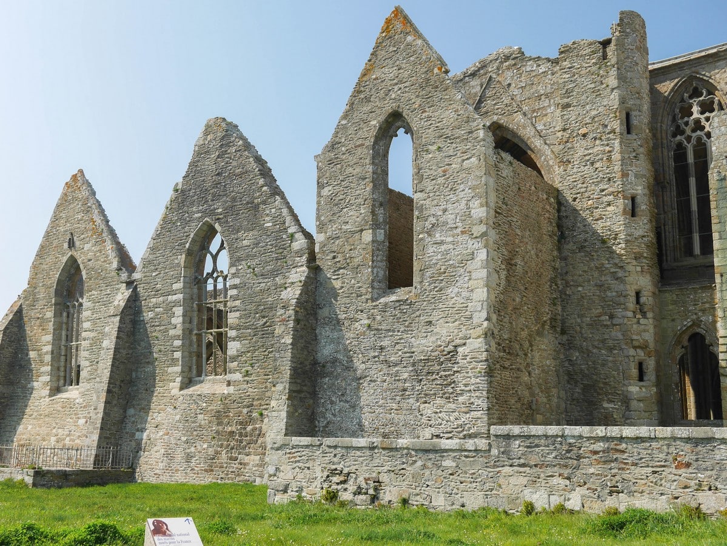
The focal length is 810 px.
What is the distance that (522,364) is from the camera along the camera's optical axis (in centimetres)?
1514

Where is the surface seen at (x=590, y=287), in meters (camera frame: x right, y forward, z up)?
(4.57, 16.33, -0.30)

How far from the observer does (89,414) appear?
20219 mm

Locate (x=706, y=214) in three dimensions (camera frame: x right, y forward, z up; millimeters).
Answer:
(7349, 17375, 1255)

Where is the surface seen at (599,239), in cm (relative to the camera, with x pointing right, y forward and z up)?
(478, 1642, 68)

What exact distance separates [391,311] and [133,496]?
19.3ft

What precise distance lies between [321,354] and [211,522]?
6.21 m

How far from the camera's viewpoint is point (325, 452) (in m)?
13.5

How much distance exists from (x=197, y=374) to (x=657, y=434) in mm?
12153

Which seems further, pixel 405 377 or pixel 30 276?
pixel 30 276

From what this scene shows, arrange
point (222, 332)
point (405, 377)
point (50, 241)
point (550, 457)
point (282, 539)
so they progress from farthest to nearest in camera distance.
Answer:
1. point (50, 241)
2. point (222, 332)
3. point (405, 377)
4. point (550, 457)
5. point (282, 539)

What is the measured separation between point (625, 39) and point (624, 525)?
11101 mm

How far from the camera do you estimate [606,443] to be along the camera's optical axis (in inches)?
419

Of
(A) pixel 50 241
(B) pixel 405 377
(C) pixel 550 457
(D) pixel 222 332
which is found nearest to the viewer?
(C) pixel 550 457

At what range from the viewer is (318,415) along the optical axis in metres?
16.3

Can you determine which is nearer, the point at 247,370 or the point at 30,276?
the point at 247,370

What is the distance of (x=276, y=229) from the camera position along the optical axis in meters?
18.1

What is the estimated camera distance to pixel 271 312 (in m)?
17.7

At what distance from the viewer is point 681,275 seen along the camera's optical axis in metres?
16.8

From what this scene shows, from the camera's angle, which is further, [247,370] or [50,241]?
[50,241]

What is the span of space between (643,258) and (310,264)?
22.2 feet

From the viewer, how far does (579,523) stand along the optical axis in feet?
32.2

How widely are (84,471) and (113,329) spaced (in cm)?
383
